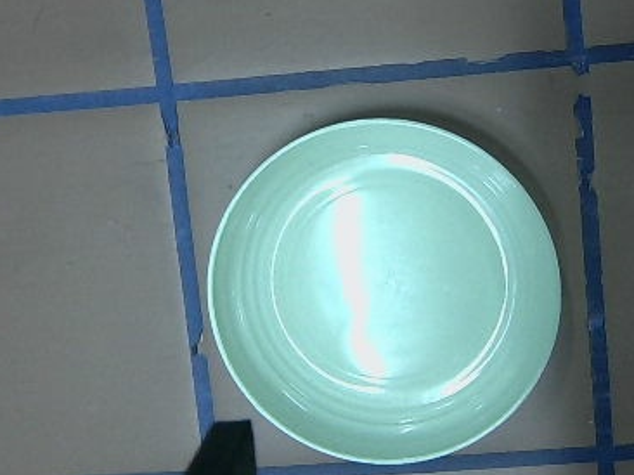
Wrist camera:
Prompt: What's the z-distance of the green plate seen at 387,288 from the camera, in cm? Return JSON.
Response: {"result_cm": 48.3}

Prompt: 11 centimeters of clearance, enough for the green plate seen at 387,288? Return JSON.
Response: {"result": false}

